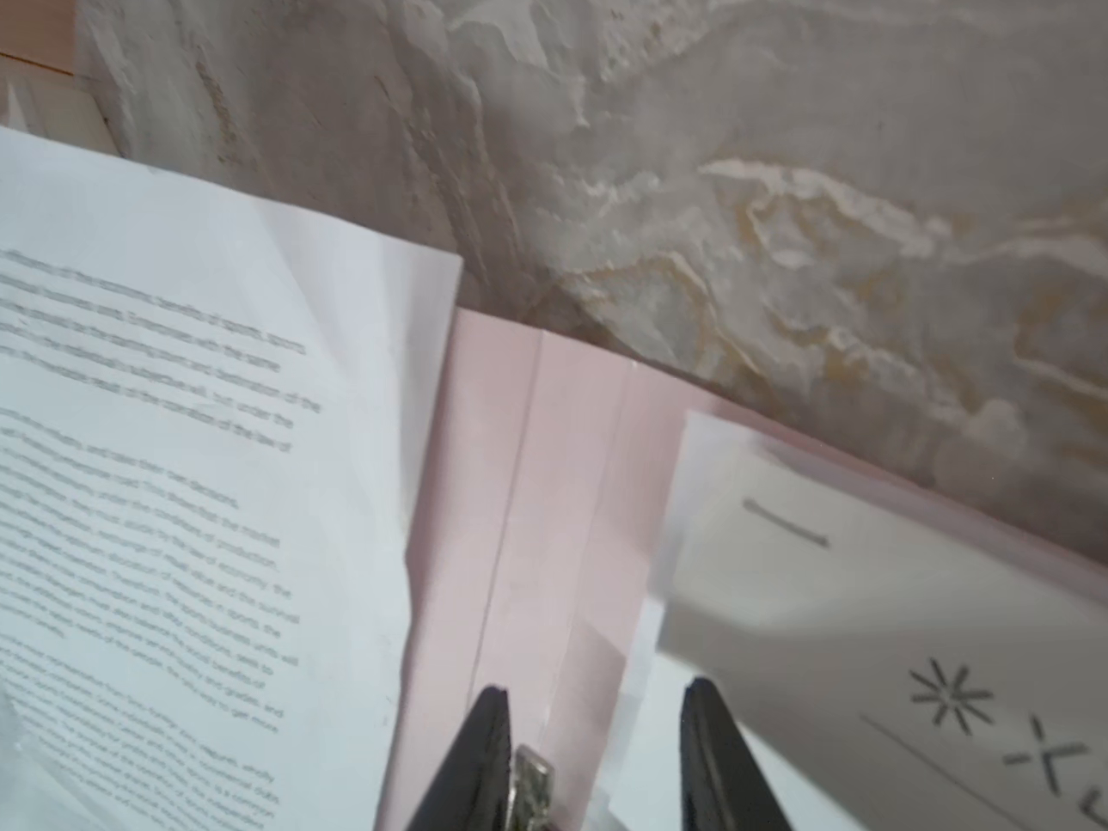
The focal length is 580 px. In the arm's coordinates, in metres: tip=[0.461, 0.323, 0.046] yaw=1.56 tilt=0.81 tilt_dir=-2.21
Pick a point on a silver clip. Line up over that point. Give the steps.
Silver clip: at (533, 784)
Going straight down, the gripper lands at: (637, 674)
Error right in the image ≈ -0.031 m
Error up in the image ≈ -0.033 m
Image right, in the arm's axes = (cos(yaw), sin(yaw)) = (cos(1.56), sin(1.56)) = (0.011, 1.000)
Image up, in the arm's axes = (-sin(yaw), cos(yaw)) = (-1.000, 0.011)
Move = error right × image right + error up × image up = -0.031 × (0.011, 1.000) + (-0.033) × (-1.000, 0.011) = (0.033, -0.031) m
New position = tip + move = (0.461, 0.323) + (0.033, -0.031) = (0.494, 0.292) m
Length of the move = √(0.033² + (-0.031)²) = 0.045 m
Lined up to begin with (within 0.02 m)? 0.045 ≥ 0.02, so no
